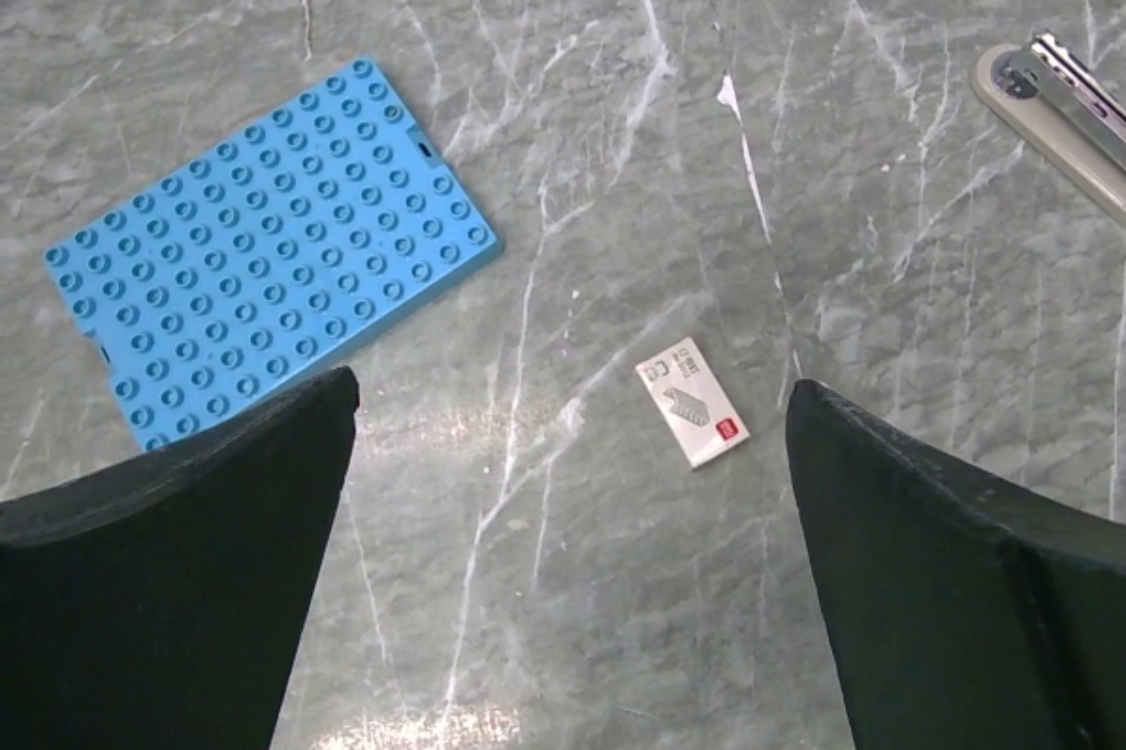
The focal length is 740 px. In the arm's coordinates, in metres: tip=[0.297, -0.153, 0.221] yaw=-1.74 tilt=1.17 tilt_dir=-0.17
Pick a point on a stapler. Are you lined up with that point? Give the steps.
Stapler: pixel (1040, 87)
Where the gripper would land if lowered vertically: (586, 465)
Gap right in the image ≈ 0.224 m
Gap up in the image ≈ 0.185 m
Image right, in the arm's axes = (cos(yaw), sin(yaw)) = (cos(-1.74), sin(-1.74)) = (-0.168, -0.986)
Image up, in the arm's axes = (-sin(yaw), cos(yaw)) = (0.986, -0.168)
Move = gap right · image right + gap up · image up = 0.224 · (-0.168, -0.986) + 0.185 · (0.986, -0.168) = (0.145, -0.252) m
Goal = tip + move = (0.297, -0.153) + (0.145, -0.252) = (0.442, -0.405) m
Distance to move = √(0.145² + (-0.252)²) = 0.291 m
Lined up (within 0.02 m)? 0.291 ≥ 0.02, so no
